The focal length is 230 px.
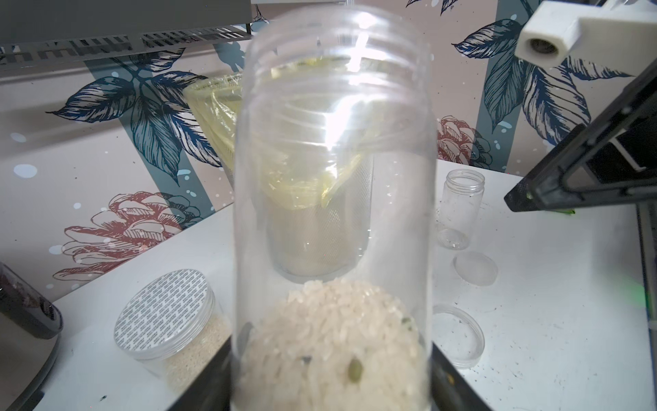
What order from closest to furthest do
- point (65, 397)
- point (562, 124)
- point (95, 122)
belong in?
point (65, 397) < point (95, 122) < point (562, 124)

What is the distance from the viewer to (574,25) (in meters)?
0.150

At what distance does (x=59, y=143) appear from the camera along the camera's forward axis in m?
0.406

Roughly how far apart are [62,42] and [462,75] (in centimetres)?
72.9

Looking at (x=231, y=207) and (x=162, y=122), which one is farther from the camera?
(x=231, y=207)

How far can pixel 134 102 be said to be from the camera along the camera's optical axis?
0.462 meters

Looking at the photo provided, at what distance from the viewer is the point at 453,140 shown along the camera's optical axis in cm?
67.4

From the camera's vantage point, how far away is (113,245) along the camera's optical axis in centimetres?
49.4

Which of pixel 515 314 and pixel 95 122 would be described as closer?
pixel 515 314

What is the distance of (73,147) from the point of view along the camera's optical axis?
1.377 feet

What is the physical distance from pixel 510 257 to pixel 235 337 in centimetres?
44.0

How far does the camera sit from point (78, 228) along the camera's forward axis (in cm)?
45.1

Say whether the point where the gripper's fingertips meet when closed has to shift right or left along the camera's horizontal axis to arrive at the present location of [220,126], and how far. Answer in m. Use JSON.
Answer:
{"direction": "left", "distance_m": 0.105}

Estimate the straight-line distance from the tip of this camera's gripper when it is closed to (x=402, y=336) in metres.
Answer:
0.036

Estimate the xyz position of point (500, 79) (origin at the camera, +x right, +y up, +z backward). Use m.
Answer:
(0.396, 0.259, -0.527)

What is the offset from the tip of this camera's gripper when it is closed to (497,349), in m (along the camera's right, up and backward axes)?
(0.203, -0.115, -0.178)

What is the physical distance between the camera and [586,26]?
0.148m

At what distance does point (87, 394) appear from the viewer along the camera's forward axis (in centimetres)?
28.8

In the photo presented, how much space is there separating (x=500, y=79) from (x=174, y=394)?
792 mm

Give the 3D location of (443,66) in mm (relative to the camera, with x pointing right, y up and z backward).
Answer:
(300, 323, -595)

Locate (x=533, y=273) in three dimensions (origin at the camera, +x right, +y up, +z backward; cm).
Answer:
(30.9, -10.2, -34.4)

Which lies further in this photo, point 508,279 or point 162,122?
point 162,122

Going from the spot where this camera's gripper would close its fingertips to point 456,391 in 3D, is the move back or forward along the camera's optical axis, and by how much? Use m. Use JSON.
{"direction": "back", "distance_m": 0.033}

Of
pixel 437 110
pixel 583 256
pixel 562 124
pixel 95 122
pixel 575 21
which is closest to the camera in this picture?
pixel 575 21

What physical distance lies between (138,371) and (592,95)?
0.869 m

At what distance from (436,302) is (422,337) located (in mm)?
56

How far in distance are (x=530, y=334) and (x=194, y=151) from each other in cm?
68.8
